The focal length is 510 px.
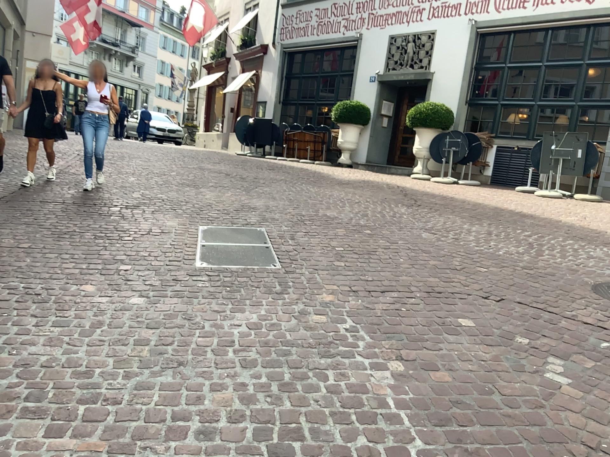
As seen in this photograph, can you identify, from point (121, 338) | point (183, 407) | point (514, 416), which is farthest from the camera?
point (121, 338)

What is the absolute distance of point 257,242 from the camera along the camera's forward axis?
4.62 metres

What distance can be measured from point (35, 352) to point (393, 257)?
9.84 ft

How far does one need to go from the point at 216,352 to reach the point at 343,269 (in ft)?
5.74

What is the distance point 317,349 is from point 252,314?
55 centimetres

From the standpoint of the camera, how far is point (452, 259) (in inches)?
182

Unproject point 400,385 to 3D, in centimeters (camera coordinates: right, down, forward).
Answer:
(48, 75, 241)

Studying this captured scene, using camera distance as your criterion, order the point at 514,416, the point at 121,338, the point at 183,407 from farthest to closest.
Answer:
the point at 121,338, the point at 514,416, the point at 183,407

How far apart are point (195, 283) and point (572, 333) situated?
2.45 meters

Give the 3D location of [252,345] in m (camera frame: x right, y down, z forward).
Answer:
(-0.25, 0.61, 2.66)

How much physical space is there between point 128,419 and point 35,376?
1.83 feet

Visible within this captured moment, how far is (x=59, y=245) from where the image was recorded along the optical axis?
4.08 meters

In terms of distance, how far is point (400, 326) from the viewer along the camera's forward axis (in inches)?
121

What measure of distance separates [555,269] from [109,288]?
3774 mm

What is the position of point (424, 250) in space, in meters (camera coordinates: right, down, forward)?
(1.19, 0.20, 4.86)

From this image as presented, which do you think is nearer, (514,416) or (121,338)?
(514,416)

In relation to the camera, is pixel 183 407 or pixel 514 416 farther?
pixel 514 416

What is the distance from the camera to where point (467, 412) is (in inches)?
88.0

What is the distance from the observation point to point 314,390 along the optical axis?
7.54ft

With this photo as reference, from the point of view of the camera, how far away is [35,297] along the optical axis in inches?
120

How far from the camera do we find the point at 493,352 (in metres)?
2.82

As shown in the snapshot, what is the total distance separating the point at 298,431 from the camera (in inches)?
78.5
